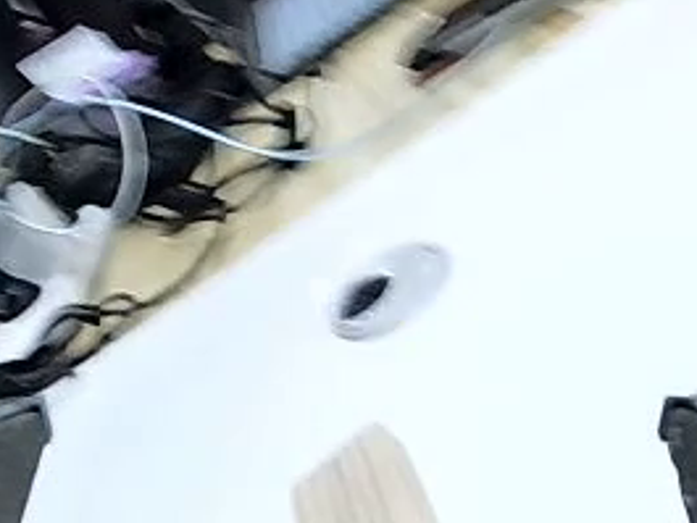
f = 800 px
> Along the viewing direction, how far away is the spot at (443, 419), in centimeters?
26.0 centimeters
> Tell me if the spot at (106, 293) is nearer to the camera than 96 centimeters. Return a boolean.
true
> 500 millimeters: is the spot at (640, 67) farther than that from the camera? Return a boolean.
false
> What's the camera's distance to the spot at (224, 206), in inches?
22.2 inches
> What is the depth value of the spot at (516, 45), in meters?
0.492 meters
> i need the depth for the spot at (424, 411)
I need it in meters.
0.269 meters
